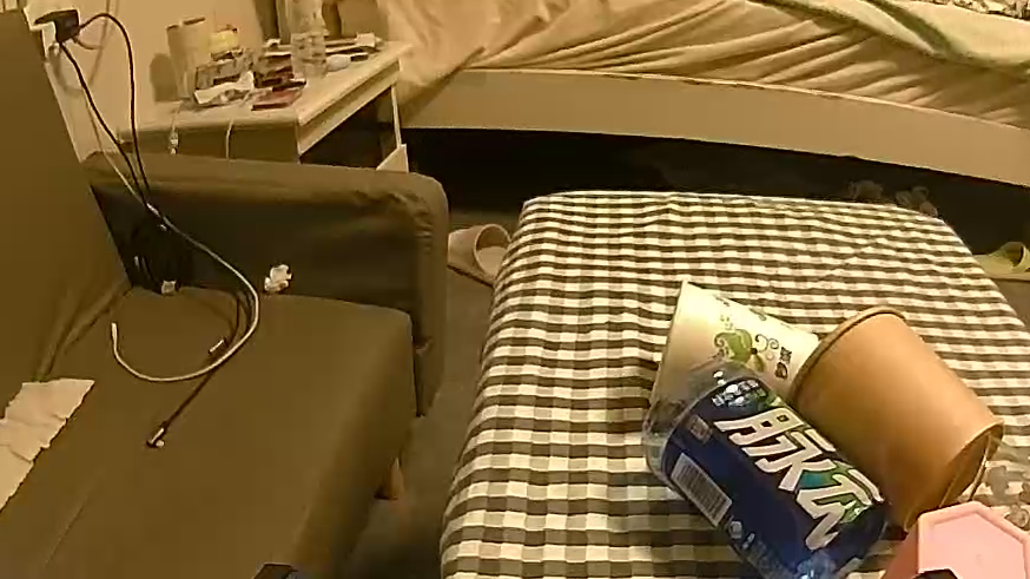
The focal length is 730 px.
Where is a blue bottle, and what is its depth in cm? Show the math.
Position in the image: (734, 448)
Edges: (680, 392), (851, 570)
Size in the image = sqrt((851 - 680)**2 + (570 - 392)**2) = 247 px
Real size ~ 11.1 cm
Distance = focal length * real size / size in the image = 730 * 11.1 / 247 = 32.8 cm
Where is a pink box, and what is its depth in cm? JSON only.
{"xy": [976, 544], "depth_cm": 22.1}
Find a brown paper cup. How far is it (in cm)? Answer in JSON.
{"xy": [891, 406], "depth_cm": 32.0}
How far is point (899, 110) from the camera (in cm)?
136.7
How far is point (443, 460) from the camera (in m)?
1.056
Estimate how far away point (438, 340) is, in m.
0.931
